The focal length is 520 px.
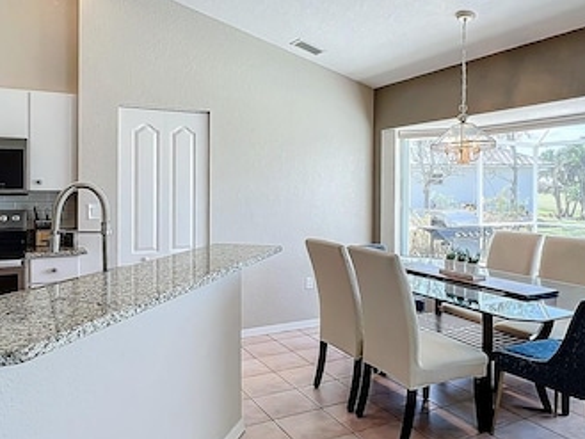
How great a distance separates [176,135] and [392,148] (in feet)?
7.58

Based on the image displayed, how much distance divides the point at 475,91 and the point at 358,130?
4.62 feet

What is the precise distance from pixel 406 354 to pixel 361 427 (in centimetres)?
59

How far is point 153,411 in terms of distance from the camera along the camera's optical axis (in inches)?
79.2

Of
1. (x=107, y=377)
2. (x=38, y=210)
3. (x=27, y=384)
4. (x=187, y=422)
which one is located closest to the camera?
(x=27, y=384)

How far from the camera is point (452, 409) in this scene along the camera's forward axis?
10.9 ft

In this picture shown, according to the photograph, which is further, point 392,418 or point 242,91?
point 242,91

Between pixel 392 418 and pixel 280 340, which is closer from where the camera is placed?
pixel 392 418

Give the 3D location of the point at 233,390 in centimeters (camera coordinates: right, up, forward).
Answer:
(-32, -92, 288)

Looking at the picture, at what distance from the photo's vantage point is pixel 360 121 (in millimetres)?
5448

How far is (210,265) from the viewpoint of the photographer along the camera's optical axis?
222 cm

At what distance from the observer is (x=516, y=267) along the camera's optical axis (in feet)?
13.3

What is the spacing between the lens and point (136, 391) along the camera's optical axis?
6.17 ft

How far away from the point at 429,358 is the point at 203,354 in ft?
4.05

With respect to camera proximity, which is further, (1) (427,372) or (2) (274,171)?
(2) (274,171)

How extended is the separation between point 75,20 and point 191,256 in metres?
3.04

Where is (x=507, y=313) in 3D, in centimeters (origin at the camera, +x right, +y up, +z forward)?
(121, -52, 293)

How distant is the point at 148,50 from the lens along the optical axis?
4.29 meters

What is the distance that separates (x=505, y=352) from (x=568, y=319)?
0.58m

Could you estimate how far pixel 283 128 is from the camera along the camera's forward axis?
4.93 metres

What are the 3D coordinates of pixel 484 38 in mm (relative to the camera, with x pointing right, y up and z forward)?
(1476, 1402, 3869)

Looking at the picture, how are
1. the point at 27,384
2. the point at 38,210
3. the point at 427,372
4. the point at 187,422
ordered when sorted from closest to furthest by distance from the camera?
the point at 27,384 → the point at 187,422 → the point at 427,372 → the point at 38,210

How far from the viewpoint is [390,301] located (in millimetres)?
2831
